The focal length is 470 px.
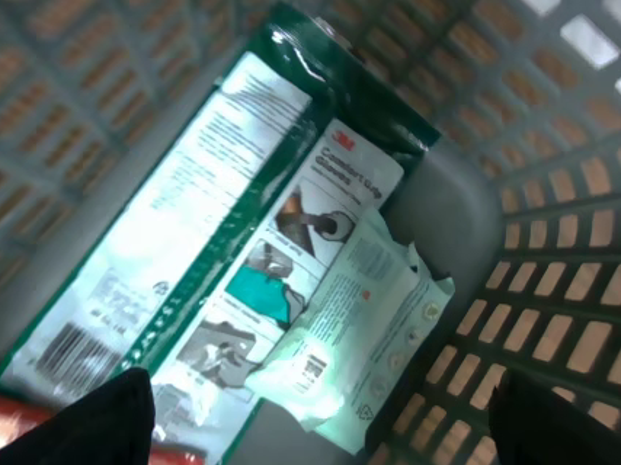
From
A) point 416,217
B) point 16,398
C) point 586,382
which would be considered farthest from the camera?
point 416,217

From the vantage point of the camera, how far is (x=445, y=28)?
0.24 meters

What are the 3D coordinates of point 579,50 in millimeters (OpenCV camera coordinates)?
(120, -82, 206)

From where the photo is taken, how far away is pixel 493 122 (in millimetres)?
279

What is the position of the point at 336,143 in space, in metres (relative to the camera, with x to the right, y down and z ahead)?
(0.017, -0.058, 0.304)

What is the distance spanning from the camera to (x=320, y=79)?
0.987ft

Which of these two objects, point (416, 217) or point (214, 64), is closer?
point (214, 64)

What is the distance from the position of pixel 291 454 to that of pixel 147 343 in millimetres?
111

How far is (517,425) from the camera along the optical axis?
0.08 meters

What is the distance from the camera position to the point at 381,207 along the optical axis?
31.2 cm

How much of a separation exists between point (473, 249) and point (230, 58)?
204 millimetres

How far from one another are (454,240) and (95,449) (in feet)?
0.93

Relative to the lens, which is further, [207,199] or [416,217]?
[416,217]

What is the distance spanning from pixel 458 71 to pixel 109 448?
251 millimetres

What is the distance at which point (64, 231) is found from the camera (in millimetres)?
270

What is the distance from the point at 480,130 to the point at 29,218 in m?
0.26

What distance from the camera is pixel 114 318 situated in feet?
0.89

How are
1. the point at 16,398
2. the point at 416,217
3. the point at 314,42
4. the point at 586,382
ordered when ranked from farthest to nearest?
the point at 416,217
the point at 314,42
the point at 16,398
the point at 586,382

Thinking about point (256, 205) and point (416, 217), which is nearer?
point (256, 205)

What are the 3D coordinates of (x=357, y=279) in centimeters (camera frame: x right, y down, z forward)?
(2.8, 2.8, 28.6)

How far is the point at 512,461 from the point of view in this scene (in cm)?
8.6

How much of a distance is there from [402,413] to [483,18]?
0.744 ft

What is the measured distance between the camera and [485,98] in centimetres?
26.7
